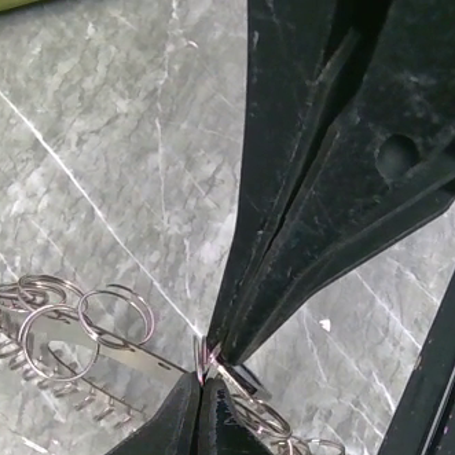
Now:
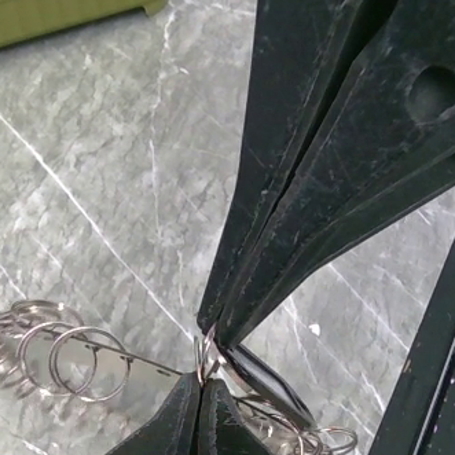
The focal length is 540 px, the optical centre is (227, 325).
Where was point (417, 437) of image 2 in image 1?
[425, 438]
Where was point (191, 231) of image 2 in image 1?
[199, 218]
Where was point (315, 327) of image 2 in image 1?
[326, 323]
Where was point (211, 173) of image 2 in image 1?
[219, 156]
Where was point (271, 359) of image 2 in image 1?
[280, 355]
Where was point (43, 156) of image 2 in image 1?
[42, 133]
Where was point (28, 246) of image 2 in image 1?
[27, 231]
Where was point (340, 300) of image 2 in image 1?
[352, 294]
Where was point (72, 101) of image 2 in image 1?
[73, 73]
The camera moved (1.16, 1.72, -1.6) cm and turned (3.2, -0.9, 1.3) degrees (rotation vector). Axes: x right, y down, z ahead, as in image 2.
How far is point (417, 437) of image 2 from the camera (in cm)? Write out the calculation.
Match in image 1: (425, 438)
Lens distortion: small
Corrected for the turn = (425, 438) rotated by (-3.2, 0.9, -1.3) degrees = (440, 466)
Disparity in y = 466 − 437 = 29 px
Pixels from centre = 466 − 325 = 141 px
Depth = (focal length × move down − pixels from centre × move ahead) ÷ disparity = (540 × 1.72 − 141 × (-1.6)) ÷ 29 = (928.8 − (-225.6)) ÷ 29 = 1154.4 ÷ 29 = 39.8 cm
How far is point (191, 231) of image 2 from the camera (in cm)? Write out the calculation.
Match in image 1: (199, 218)
Lens distortion: small
Corrected for the turn = (199, 218) rotated by (-3.2, 0.9, -1.3) degrees = (206, 250)
Disparity in y = 250 − 231 = 19 px
Pixels from centre = 250 − 325 = -75 px
Depth = (focal length × move down − pixels from centre × move ahead) ÷ disparity = (540 × 1.72 − (-75) × (-1.6)) ÷ 19 = (928.8 − 120) ÷ 19 = 808.8 ÷ 19 = 42.6 cm
